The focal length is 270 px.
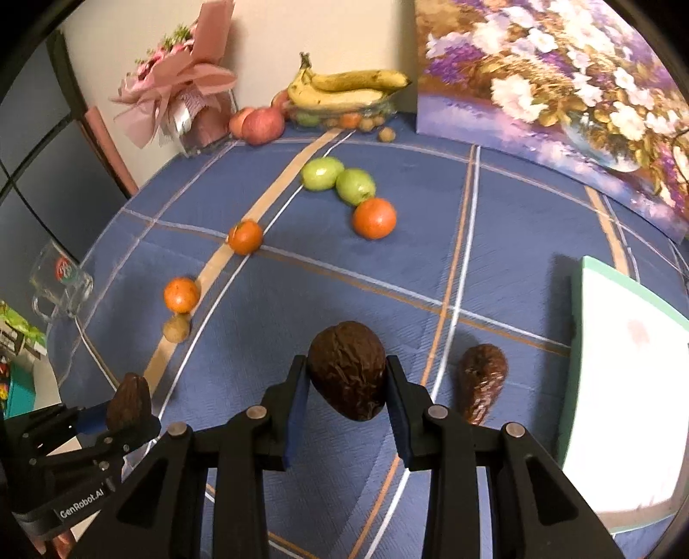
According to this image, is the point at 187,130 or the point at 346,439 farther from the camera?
the point at 187,130

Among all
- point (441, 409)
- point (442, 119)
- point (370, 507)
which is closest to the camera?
point (441, 409)

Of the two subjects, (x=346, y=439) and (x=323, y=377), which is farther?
(x=346, y=439)

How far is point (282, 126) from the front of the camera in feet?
1.288

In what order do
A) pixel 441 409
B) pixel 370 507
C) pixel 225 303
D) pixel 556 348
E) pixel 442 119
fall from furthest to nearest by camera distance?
1. pixel 442 119
2. pixel 225 303
3. pixel 556 348
4. pixel 370 507
5. pixel 441 409

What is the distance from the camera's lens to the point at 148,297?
0.251m

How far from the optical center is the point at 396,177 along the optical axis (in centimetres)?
28.8

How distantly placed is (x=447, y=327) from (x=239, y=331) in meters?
0.169

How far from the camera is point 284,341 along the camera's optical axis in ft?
0.662

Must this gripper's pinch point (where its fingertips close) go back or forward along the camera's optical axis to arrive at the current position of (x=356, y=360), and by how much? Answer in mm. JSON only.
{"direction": "back", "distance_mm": 25}

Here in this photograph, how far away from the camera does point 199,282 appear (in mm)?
249

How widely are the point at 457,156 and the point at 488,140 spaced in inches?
3.08

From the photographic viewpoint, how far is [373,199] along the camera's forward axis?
0.231 meters

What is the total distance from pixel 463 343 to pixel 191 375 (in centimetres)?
22.4

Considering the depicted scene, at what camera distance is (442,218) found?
0.801 feet

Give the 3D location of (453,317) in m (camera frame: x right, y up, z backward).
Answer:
(0.085, -0.017, -0.191)

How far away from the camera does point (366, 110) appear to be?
34.4 centimetres

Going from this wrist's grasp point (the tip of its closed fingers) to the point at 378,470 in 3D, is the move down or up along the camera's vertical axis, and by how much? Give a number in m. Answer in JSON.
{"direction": "down", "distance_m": 0.077}

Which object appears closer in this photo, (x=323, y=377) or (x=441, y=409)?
(x=441, y=409)

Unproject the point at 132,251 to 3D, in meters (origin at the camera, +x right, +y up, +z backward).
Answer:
(-0.326, 0.068, -0.311)

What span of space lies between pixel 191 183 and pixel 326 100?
10.68 inches

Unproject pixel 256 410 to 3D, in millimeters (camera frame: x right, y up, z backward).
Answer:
(-28, -38, -77)

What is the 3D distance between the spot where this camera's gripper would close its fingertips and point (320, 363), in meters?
0.025

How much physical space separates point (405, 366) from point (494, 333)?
0.076m

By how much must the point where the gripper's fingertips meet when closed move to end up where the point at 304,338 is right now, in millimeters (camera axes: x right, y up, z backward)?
(-31, 3, -72)

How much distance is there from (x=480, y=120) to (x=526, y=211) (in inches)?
6.85

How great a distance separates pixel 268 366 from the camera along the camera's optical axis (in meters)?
0.193
